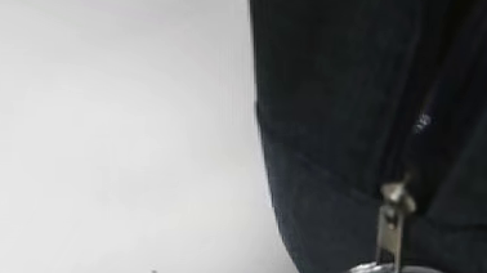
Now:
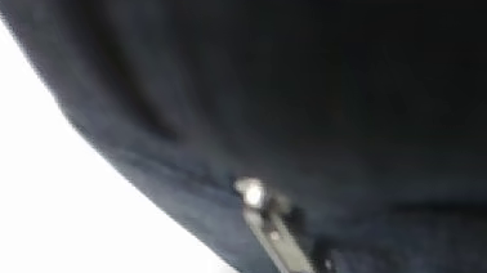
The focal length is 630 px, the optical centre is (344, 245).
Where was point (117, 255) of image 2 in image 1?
[195, 252]
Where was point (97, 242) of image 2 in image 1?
[179, 239]
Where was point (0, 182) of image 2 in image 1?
[100, 179]
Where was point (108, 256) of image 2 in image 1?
[188, 252]
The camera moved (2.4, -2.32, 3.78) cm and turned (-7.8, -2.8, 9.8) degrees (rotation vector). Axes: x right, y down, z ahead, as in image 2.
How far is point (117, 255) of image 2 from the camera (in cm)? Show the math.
Match in image 1: (195, 252)
Lens distortion: small
Without the rotation = (195, 252) rotated by (7.8, 2.8, -9.8) degrees = (222, 189)
Shift in x = 222 − 117 = 105 px
Pixels from centre = 222 − 344 = -122 px
Depth = (focal length × move right − pixels from centre × move ahead) / shift = (630 × 2.4 − (-122) × 3.78) / 105 = (1512 − (-461.16)) / 105 = 1973.16 / 105 = 18.8 cm
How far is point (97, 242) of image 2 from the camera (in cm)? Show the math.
Match in image 1: (179, 239)
Lens distortion: small
Without the rotation = (179, 239) rotated by (7.8, 2.8, -9.8) degrees = (204, 179)
Shift in x = 204 − 97 = 107 px
Pixels from centre = 204 − 344 = -140 px
Depth = (focal length × move right − pixels from centre × move ahead) / shift = (630 × 2.4 − (-140) × 3.78) / 107 = (1512 − (-529.2)) / 107 = 2041.2 / 107 = 19.1 cm
